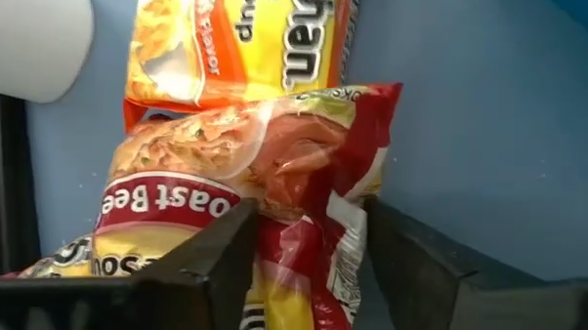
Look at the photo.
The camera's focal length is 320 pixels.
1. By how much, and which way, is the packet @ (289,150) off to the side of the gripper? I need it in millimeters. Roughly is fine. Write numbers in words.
left by eight millimetres
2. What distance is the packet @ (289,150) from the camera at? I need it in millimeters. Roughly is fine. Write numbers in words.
ninety-four millimetres
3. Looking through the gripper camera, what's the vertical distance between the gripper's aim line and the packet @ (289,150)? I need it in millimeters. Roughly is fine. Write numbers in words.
up by twenty-five millimetres
